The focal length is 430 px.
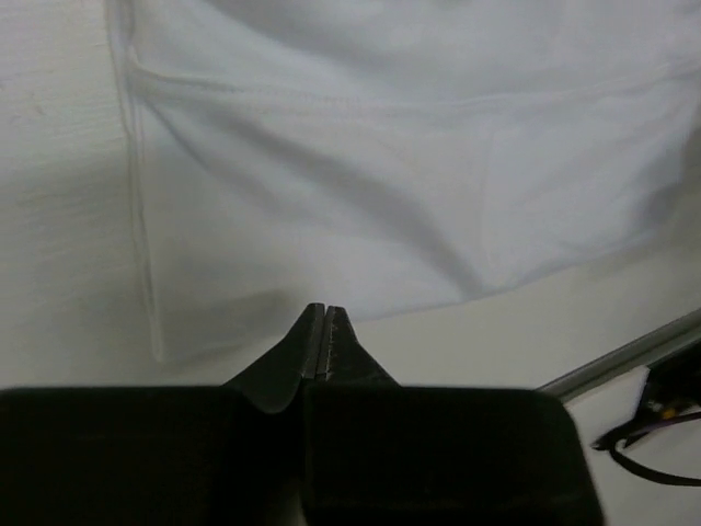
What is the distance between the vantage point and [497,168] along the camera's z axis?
230mm

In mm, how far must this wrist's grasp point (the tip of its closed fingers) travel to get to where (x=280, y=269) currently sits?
58

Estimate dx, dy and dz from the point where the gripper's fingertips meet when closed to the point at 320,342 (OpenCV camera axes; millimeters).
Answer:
(0, 2, -42)

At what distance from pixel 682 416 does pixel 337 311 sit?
0.504 m

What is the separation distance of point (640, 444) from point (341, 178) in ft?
1.674

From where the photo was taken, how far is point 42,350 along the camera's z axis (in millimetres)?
168

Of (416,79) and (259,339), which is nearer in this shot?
(416,79)

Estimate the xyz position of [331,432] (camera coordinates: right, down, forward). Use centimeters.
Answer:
(-0.1, 1.2, 3.2)

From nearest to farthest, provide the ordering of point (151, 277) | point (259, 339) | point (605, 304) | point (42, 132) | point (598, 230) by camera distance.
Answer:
point (42, 132), point (151, 277), point (259, 339), point (598, 230), point (605, 304)

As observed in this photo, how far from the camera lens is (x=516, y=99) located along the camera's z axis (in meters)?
0.217

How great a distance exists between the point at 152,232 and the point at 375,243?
0.338ft

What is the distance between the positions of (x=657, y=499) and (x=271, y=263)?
71.2 cm

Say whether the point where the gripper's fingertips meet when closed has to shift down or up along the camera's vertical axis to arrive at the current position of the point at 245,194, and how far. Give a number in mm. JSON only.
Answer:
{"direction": "up", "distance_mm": 47}

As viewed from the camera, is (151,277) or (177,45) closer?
(177,45)

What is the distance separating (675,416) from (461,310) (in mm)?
362

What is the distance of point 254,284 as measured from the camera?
19.7cm

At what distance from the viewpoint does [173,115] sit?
0.507ft

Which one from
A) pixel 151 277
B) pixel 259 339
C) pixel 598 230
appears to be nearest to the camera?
pixel 151 277

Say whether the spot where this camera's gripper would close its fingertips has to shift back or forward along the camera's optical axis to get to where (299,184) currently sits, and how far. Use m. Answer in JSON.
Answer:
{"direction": "forward", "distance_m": 0.037}

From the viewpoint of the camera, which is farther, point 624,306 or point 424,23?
point 624,306

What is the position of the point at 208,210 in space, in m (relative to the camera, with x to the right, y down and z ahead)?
(-0.054, -0.023, 0.175)

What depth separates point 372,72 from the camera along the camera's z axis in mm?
180

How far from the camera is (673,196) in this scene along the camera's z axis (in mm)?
308

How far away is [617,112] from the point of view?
9.89 inches

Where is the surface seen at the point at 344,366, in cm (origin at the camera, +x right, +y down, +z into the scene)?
(0.0, 2.1, 9.0)

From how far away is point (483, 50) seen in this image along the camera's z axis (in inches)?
7.66

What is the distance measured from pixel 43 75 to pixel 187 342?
11.5 cm
